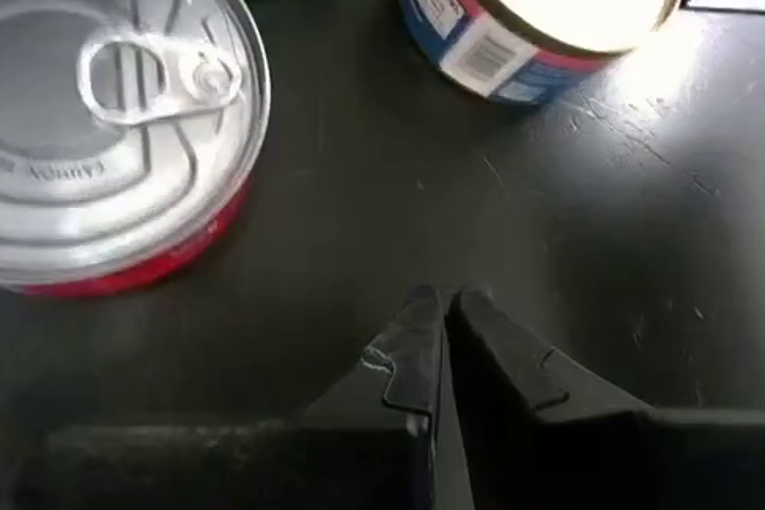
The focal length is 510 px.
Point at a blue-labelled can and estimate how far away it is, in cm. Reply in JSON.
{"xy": [532, 8], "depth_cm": 13.8}
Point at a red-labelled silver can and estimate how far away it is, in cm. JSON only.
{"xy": [62, 101], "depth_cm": 10.0}
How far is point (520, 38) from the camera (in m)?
0.14
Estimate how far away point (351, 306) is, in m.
0.14
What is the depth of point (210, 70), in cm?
11.1
